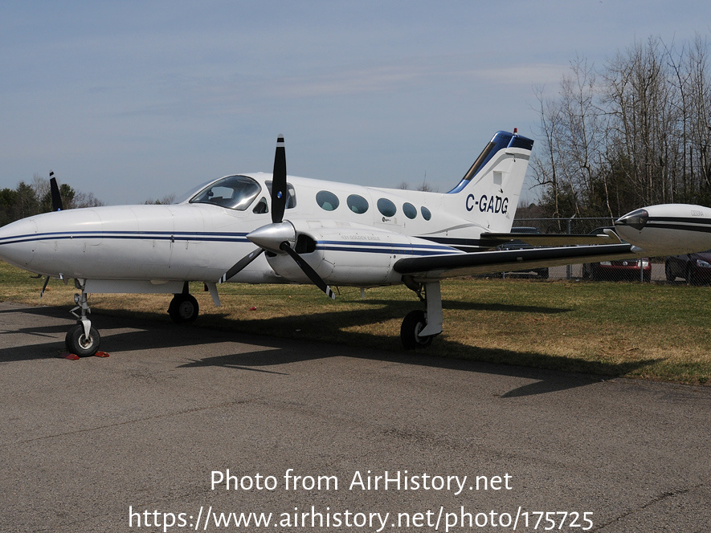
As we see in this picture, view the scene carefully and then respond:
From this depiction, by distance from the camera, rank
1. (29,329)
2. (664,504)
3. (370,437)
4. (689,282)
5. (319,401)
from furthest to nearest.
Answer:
(689,282)
(29,329)
(319,401)
(370,437)
(664,504)

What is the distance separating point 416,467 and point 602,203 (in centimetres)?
4450

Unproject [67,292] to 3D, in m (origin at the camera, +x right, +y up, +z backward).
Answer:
(-9.76, -0.89, -21.89)

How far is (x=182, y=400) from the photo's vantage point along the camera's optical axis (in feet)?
24.5

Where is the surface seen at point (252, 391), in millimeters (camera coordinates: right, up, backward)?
(-1268, -1541, -7924)

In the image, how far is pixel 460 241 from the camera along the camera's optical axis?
15.0m

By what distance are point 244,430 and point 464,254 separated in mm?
5171

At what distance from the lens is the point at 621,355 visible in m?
9.99

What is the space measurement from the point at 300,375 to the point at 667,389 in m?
4.72

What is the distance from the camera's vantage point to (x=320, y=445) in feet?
18.7

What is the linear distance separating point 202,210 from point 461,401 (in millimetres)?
5706

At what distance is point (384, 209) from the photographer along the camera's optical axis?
1269 centimetres

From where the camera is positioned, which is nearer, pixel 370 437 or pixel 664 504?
pixel 664 504

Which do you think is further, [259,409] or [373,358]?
[373,358]

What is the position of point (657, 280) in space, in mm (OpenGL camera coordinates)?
(10342, -482, -21914)

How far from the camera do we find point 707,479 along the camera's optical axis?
15.8 ft

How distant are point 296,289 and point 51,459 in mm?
17429

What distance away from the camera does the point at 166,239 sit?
1029 centimetres

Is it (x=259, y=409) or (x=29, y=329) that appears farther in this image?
(x=29, y=329)

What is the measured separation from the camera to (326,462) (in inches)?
207

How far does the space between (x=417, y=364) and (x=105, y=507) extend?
6068mm

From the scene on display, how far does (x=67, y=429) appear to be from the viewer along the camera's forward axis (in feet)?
20.7

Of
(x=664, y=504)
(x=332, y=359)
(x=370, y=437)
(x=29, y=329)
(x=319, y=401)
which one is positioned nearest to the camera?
(x=664, y=504)
